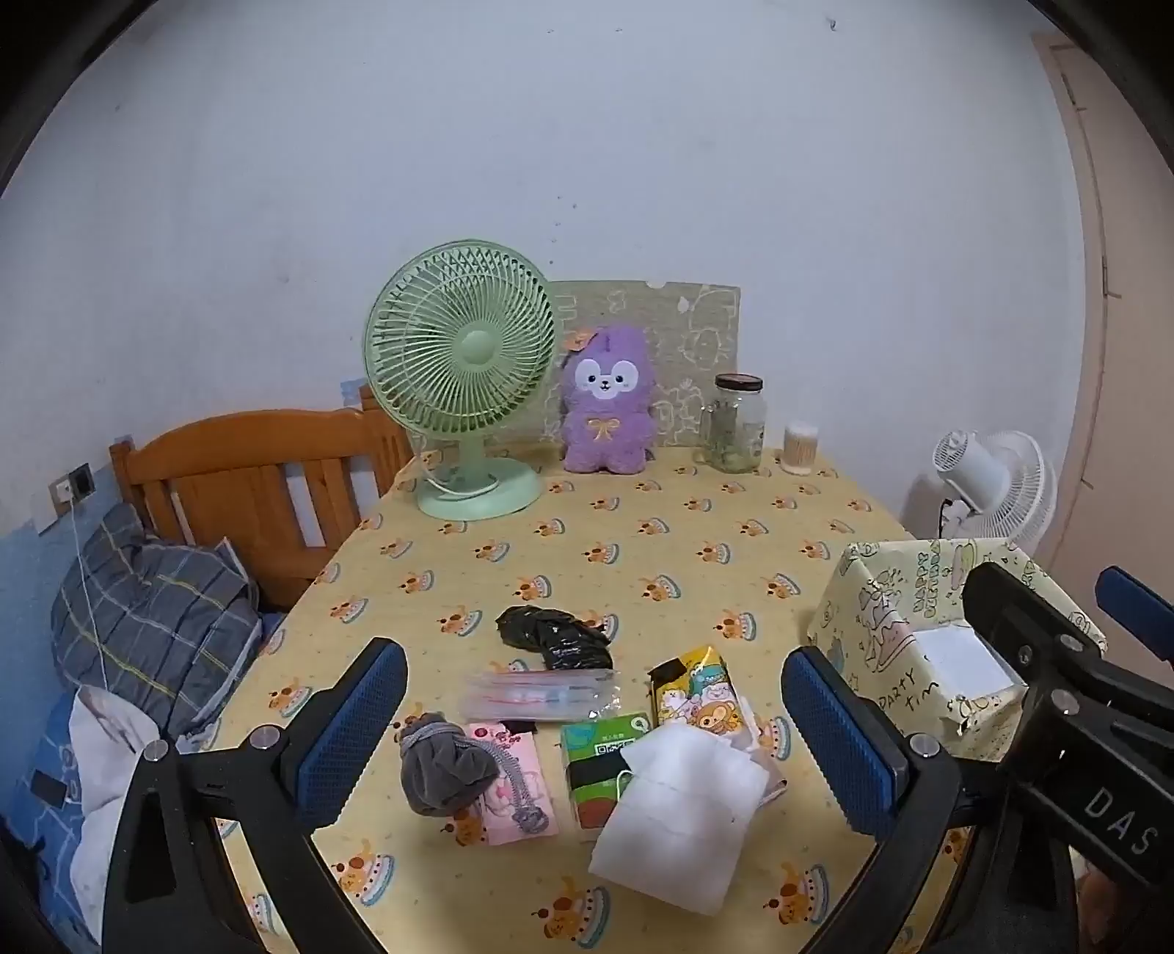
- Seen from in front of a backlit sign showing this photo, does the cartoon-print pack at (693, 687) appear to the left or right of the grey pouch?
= right
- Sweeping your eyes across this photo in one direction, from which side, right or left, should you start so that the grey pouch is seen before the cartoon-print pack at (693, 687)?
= left
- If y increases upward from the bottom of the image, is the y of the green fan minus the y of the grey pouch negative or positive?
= positive
